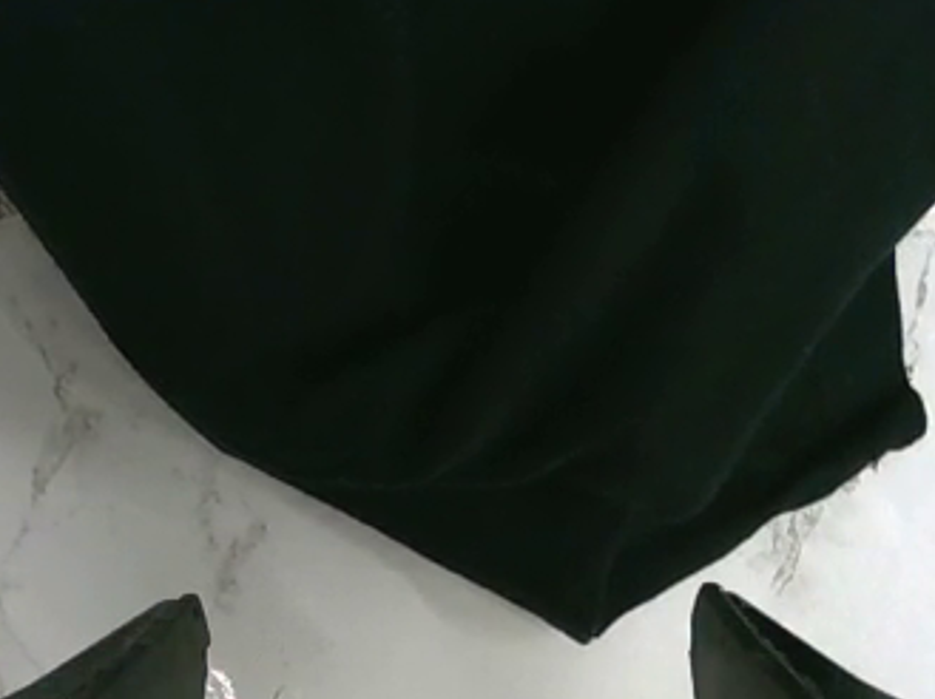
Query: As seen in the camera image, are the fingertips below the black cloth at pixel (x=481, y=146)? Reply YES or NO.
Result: YES
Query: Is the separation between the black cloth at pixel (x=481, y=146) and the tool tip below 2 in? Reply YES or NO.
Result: NO
